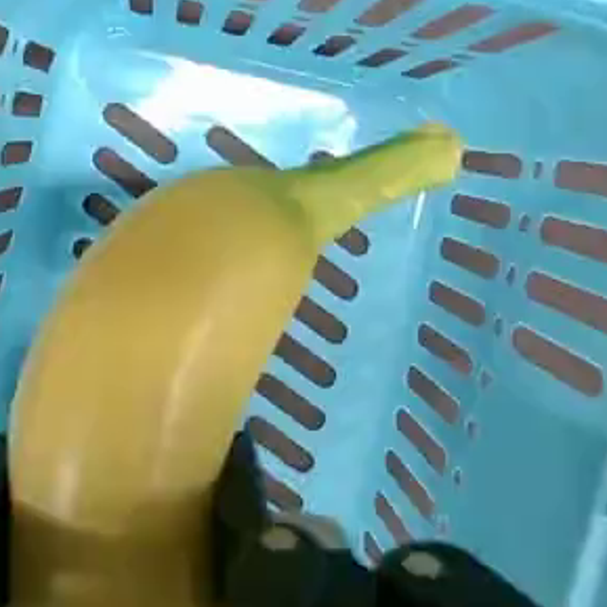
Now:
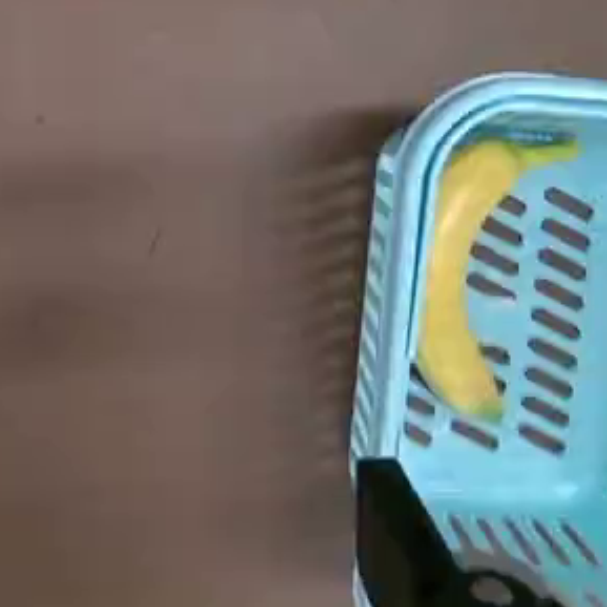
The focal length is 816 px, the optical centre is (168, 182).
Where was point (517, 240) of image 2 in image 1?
hidden
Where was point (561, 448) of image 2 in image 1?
hidden
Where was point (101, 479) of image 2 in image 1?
out of view
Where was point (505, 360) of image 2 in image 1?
hidden
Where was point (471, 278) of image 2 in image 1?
hidden
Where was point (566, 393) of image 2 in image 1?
[298, 462]
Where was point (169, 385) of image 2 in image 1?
out of view
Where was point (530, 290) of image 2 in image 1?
hidden
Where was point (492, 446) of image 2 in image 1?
hidden
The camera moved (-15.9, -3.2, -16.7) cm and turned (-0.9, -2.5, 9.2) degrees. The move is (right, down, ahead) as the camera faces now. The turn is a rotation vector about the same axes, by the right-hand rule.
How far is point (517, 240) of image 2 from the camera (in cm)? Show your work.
Same point in image 1: hidden, so can't triangulate
Depth by eye ~ 48.6 cm
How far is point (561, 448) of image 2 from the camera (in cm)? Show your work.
Same point in image 1: hidden, so can't triangulate
Depth by eye ~ 49.5 cm
